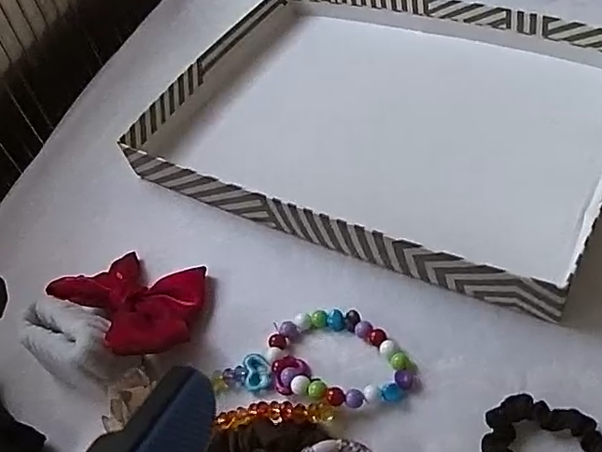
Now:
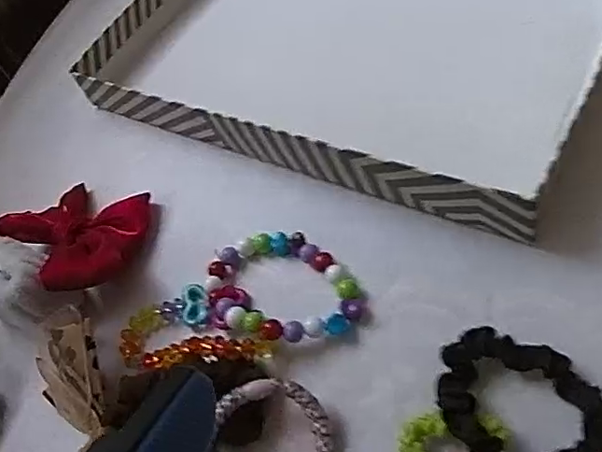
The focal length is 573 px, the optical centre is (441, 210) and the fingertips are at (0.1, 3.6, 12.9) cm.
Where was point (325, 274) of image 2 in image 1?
[379, 349]
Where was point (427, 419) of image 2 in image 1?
out of view
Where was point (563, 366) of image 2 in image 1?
[589, 426]
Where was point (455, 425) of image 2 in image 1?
out of view
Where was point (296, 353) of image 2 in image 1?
[354, 417]
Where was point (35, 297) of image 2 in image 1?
[101, 360]
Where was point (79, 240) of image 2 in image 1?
[139, 308]
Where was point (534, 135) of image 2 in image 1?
[558, 229]
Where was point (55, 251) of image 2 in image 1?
[116, 317]
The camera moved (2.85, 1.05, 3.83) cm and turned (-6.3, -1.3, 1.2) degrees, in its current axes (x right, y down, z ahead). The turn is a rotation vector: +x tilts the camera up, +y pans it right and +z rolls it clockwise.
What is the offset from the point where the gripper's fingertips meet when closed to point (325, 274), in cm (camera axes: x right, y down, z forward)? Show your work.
In image 1: (379, 349)
Lens distortion: small
Corrected for the turn = (379, 349) rotated by (6.3, 1.3, -1.2) degrees = (395, 285)
Disparity in x = 395 - 325 = 70 px
Pixels from centre = 395 - 441 = -46 px
Depth = (focal length * move right - pixels from centre * move ahead) / disparity = (573 * 2.85 - (-46) * 3.83) / 70 = (1633.05 - (-176.18)) / 70 = 1809.23 / 70 = 25.8 cm
Right of the camera ~ -5.4 cm
Down from the camera ~ 2.9 cm
From the fingertips = (right, down, depth) - fingertips = (-5.4, 2.9, 25.8) - (0.1, 3.6, 12.9) = (-5.5, -0.7, 12.9) cm
Between the fingers? no
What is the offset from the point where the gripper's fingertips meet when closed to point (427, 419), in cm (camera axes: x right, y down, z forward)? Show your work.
In image 1: out of view, so can't triangulate
Estimated depth ~ 20.8 cm
Right of the camera ~ -0.6 cm
Down from the camera ~ 8.0 cm
From the fingertips = (right, down, depth) - fingertips = (-0.6, 8.0, 20.8) - (0.1, 3.6, 12.9) = (-0.7, 4.4, 7.9) cm
Between the fingers? no
